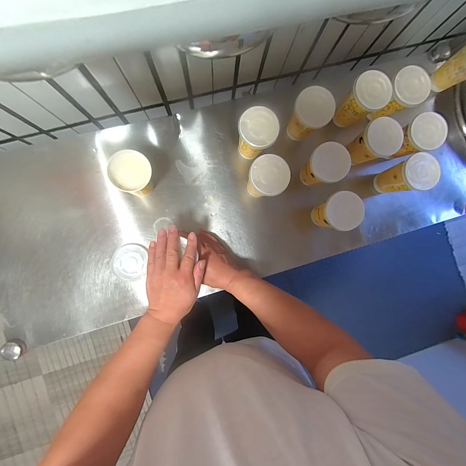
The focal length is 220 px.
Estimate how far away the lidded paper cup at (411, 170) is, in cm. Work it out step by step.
Opposite edges: (373, 179), (441, 174)
Physical size ≈ 15.3 cm
Size in the image = √((441 - 373)² + (179 - 174)²) = 68 px
Distance = focal length × physical size / size in the image = 220 × 15.3 / 68 = 49.5 cm
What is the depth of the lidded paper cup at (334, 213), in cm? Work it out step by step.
Opposite edges: (310, 212), (364, 212)
Physical size ≈ 11.7 cm
Size in the image = 364 - 310 = 54 px
Distance = focal length × physical size / size in the image = 220 × 11.7 / 54 = 47.7 cm
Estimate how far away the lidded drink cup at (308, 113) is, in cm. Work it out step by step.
Opposite edges: (306, 87), (306, 137)
Physical size ≈ 10.8 cm
Size in the image = 137 - 87 = 50 px
Distance = focal length × physical size / size in the image = 220 × 10.8 / 50 = 47.5 cm
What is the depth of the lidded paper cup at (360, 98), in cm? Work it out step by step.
Opposite edges: (381, 71), (343, 127)
Physical size ≈ 14.9 cm
Size in the image = √((381 - 343)² + (127 - 71)²) = 68 px
Distance = focal length × physical size / size in the image = 220 × 14.9 / 68 = 48.2 cm
